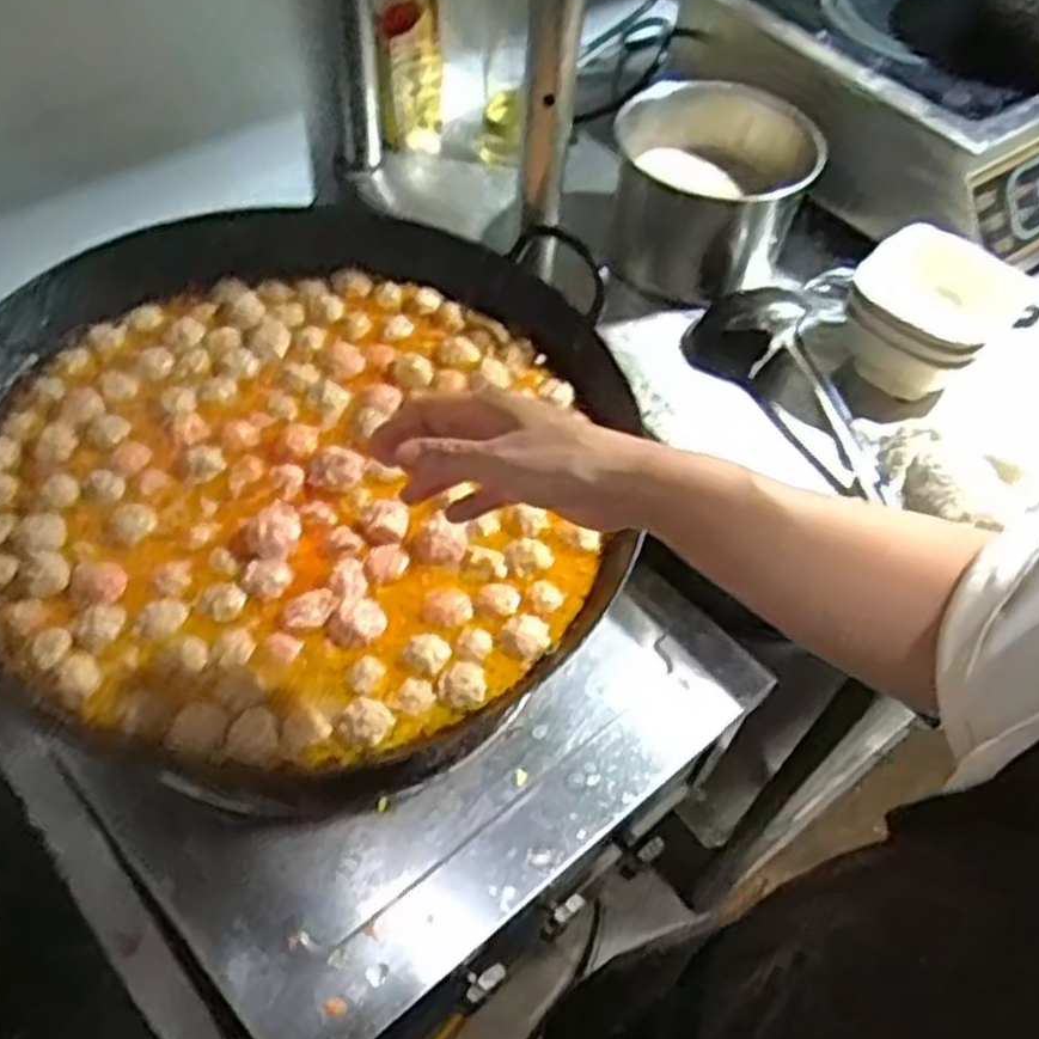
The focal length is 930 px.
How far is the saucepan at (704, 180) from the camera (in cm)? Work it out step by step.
Edges: (704, 80), (704, 307)
Actual span ≈ 20.2 cm
Span in the image = 307 − 80 = 227 px
Distance from the camera = focal length × actual span / span in the image = 930 × 20.2 / 227 = 82.8 cm
